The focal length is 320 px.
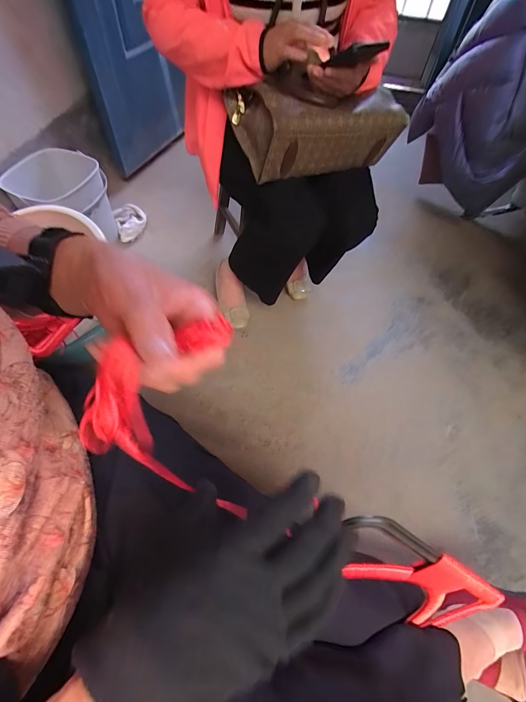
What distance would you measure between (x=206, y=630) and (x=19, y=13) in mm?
1519

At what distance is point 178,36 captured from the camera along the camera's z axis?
70.0 cm

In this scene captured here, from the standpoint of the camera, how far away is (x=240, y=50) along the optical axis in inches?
26.31

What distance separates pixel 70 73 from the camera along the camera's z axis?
1.181m

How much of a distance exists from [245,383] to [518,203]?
1.252 metres

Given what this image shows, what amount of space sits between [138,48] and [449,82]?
1118 mm

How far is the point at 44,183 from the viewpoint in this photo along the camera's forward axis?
43.88 inches

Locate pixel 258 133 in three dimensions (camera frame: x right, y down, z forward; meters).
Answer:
(-0.009, -0.437, 0.689)

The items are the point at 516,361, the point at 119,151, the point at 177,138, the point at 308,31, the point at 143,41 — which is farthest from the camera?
the point at 177,138

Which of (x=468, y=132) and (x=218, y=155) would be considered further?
(x=468, y=132)

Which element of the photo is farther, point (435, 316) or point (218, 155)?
point (435, 316)

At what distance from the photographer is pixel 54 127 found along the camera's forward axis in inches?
49.51

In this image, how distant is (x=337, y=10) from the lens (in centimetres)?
74.4

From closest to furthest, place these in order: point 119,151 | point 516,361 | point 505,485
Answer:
point 505,485
point 516,361
point 119,151

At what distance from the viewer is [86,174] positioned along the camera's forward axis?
1.116 meters

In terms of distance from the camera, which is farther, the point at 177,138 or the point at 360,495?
the point at 177,138

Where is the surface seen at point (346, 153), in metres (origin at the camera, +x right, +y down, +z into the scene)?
(0.185, -0.431, 0.748)

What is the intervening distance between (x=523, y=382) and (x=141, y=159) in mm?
1796

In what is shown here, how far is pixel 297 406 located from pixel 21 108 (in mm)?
1218

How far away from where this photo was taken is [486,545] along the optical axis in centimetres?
70.6

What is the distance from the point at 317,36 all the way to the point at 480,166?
0.788 meters

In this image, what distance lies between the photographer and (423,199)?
1473 millimetres

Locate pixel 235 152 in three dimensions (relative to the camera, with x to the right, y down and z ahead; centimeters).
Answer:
(-6.5, -46.1, 79.7)
